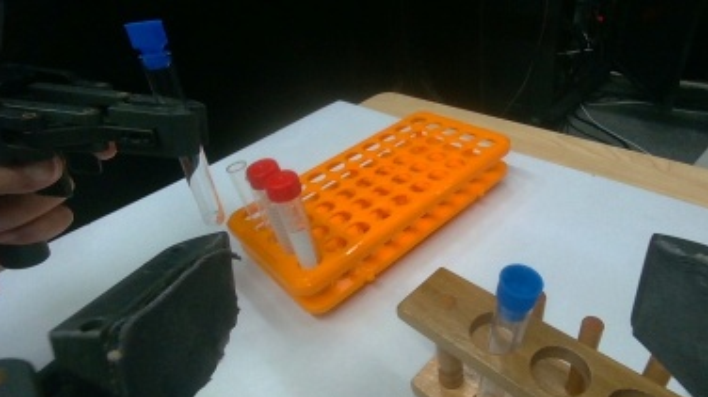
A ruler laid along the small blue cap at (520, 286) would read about 2.1 centimetres.
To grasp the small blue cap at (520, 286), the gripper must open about 1.4 centimetres.
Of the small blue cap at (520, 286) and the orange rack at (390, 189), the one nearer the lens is the small blue cap.
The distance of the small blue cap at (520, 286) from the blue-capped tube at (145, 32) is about 20.6 centimetres.
